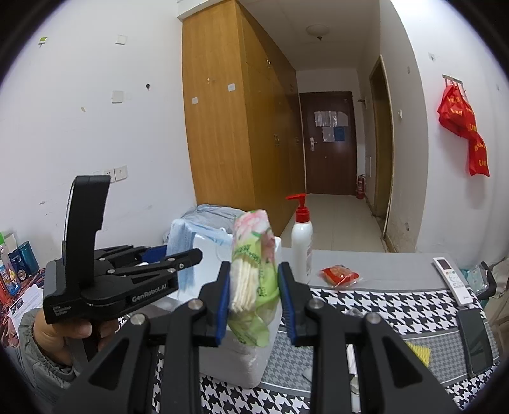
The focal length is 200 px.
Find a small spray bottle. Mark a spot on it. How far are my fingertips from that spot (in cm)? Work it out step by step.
Where the fingertips would meet: at (256, 270), depth: about 12.9 cm
Small spray bottle: at (303, 227), depth: about 35.9 cm
Ahead = object depth - fingertip depth = 35.9 - 12.9 = 23.0 cm
Right of the fingertips: about 8.9 cm
Down from the fingertips: about -1.6 cm
Total distance = sqrt(ahead^2 + right^2 + down^2) = sqrt(23.0^2 + 8.9^2 + (-1.6)^2) = 24.7 cm
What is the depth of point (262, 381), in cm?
20.6
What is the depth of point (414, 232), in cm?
106.9
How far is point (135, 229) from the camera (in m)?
1.152
